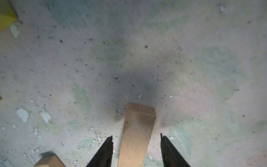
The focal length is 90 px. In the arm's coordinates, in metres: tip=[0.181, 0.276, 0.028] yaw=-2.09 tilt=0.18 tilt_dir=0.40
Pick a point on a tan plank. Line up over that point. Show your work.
Tan plank: at (137, 130)
Spot straight below the gripper: (135, 139)
Offset right in the image ≈ 0.002 m
Offset up in the image ≈ 0.012 m
Image right, in the arm's axes = (cos(yaw), sin(yaw)) = (cos(-2.09), sin(-2.09)) = (-0.496, -0.868)
Image up, in the arm's axes = (-sin(yaw), cos(yaw)) = (0.868, -0.496)
Move = offset right × image right + offset up × image up = 0.002 × (-0.496, -0.868) + 0.012 × (0.868, -0.496) = (0.009, -0.008) m
New position = tip + move = (0.181, 0.276) + (0.009, -0.008) = (0.190, 0.268) m
Length of the move = √(0.009² + (-0.008)²) = 0.012 m
Lined up to begin with (within 0.02 m)? 0.012 < 0.02, so yes
